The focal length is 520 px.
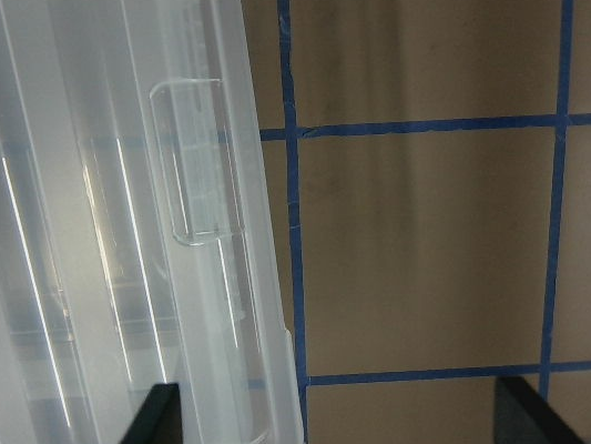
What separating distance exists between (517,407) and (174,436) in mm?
89

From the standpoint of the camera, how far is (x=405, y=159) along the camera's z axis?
453 mm

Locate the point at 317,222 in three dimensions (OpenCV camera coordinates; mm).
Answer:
(20, 0, 465)

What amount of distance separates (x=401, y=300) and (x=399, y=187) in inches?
4.25

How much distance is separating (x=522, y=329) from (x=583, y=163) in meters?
0.16

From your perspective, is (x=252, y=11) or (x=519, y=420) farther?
(x=252, y=11)

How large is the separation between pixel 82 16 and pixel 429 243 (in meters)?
0.34

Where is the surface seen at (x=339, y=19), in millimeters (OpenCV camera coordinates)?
(37, -168, 423)

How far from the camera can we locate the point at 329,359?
0.50 meters

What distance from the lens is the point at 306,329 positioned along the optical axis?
0.49m

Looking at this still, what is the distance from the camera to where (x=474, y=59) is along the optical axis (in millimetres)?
433

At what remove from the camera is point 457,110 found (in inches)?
17.45

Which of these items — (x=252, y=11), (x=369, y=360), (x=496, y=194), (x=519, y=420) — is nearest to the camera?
(x=519, y=420)

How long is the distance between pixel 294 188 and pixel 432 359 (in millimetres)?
214

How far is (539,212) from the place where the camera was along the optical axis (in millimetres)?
467

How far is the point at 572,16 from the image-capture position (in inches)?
16.77

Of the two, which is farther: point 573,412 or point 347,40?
point 573,412

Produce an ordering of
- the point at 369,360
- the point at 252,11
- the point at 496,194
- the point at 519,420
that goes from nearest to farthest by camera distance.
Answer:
the point at 519,420
the point at 252,11
the point at 496,194
the point at 369,360

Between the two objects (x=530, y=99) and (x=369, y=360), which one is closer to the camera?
(x=530, y=99)

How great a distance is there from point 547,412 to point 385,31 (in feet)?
1.20

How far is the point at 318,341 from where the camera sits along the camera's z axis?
49.4 cm

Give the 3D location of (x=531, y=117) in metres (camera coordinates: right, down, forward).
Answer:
(0.206, -0.091, 0.446)

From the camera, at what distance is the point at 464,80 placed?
1.434 ft
